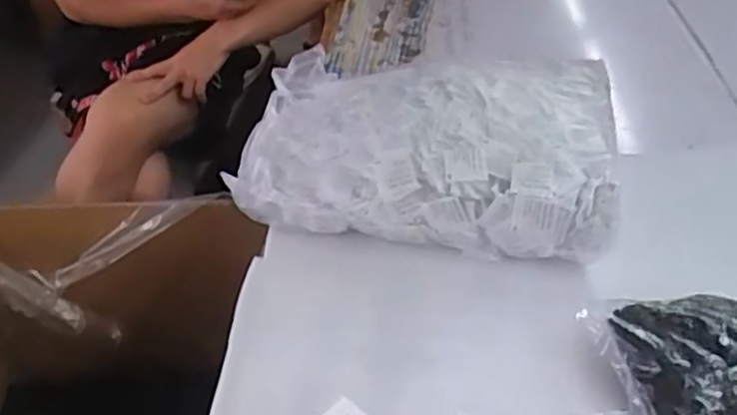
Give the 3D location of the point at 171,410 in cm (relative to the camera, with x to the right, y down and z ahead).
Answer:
(-36.9, 38.0, 133.3)

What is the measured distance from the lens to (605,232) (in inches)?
27.05

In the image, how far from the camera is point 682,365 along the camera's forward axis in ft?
1.84

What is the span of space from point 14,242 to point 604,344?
932mm

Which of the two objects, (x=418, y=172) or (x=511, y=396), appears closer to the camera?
(x=511, y=396)

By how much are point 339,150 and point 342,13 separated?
68.1 centimetres

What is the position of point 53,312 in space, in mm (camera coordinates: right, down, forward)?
(-543, 182, 1228)

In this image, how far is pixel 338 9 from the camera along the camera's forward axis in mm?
1411

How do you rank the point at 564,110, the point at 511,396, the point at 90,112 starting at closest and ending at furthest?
the point at 511,396 < the point at 564,110 < the point at 90,112

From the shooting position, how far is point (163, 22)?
52.28 inches

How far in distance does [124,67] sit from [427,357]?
1028 millimetres

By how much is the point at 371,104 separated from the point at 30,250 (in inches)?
25.71

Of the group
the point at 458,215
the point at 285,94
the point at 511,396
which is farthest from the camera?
the point at 285,94

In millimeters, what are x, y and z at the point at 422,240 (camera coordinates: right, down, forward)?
(57, 35, 748)

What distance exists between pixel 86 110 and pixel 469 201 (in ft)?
3.18

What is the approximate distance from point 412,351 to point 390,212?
15.1 centimetres

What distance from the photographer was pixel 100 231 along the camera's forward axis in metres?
1.13

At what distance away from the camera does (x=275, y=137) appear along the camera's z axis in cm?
86.2

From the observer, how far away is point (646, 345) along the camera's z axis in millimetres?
583

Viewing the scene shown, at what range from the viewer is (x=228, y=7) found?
1.25 m

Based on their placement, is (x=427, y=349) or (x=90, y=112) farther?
(x=90, y=112)

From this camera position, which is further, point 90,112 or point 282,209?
point 90,112

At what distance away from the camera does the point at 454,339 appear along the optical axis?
65.0cm
